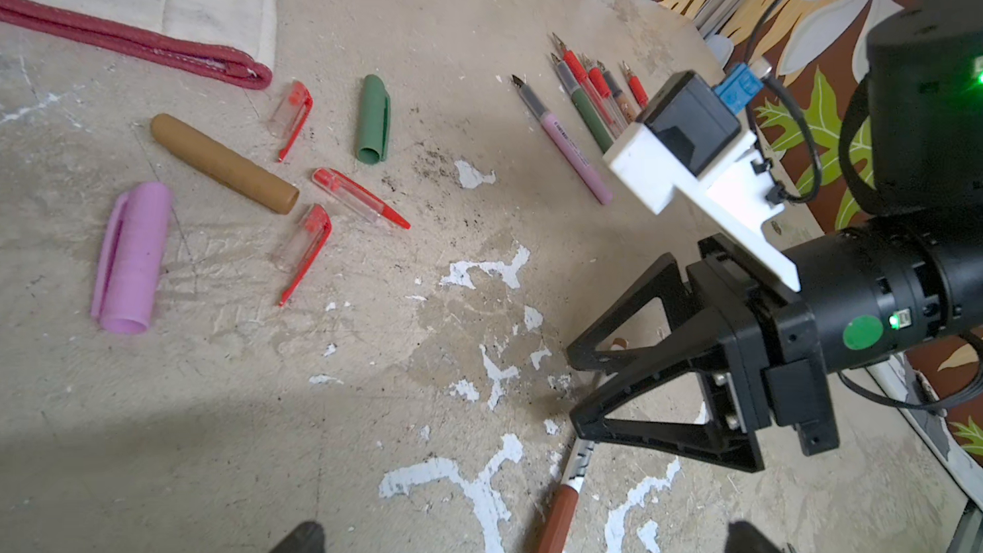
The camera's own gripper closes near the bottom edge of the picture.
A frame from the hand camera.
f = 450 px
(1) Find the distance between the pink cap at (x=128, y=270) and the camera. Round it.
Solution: 16 centimetres.
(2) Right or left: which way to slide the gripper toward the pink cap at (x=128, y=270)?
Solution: Left.
